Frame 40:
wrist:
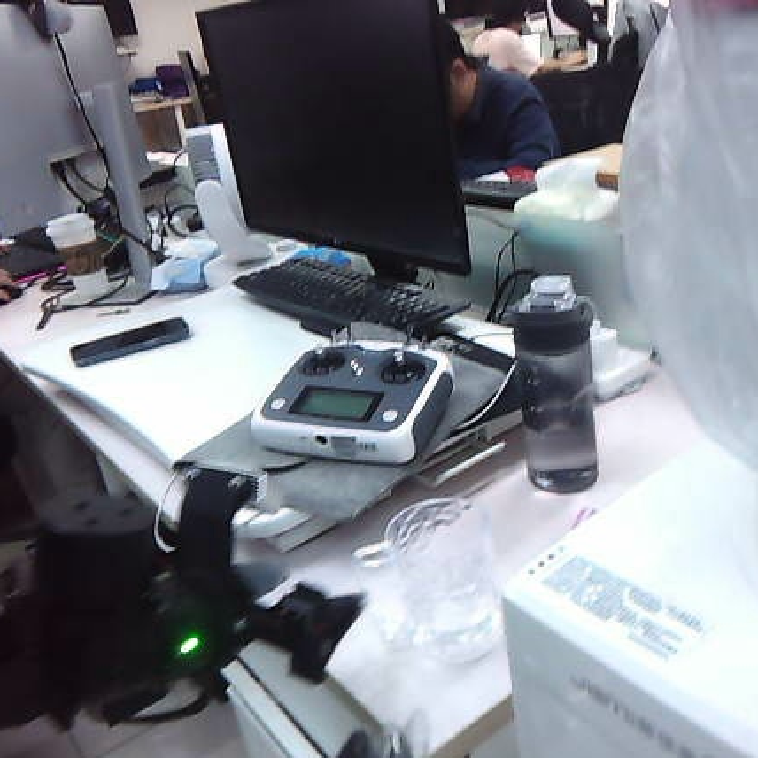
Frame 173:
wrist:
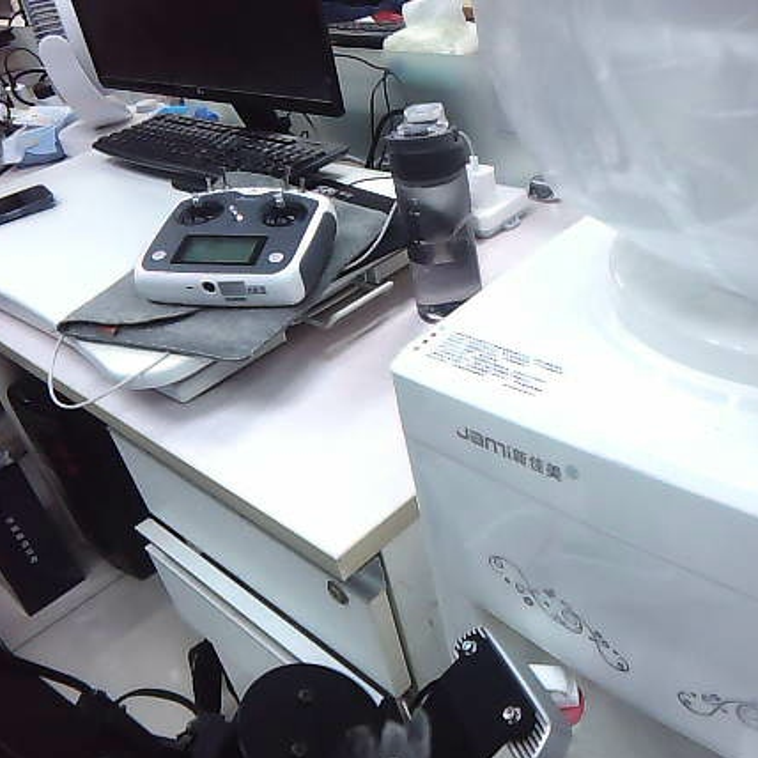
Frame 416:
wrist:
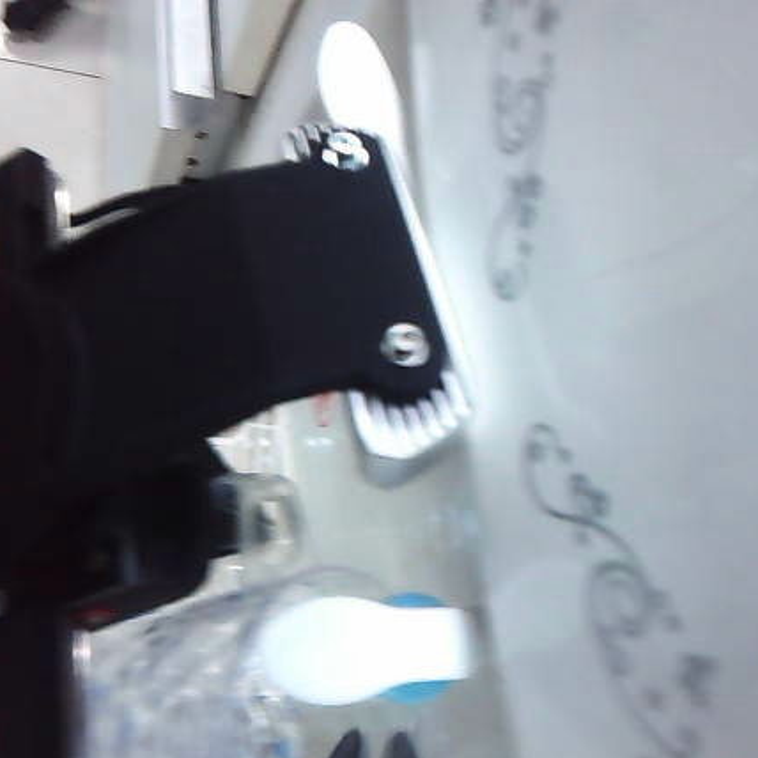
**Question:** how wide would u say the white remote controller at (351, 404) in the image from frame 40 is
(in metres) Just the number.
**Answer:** 0.168

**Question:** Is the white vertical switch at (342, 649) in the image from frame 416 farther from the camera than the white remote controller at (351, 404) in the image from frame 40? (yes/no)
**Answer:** No.

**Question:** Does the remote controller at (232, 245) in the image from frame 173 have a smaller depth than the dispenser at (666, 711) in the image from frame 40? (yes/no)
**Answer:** No.

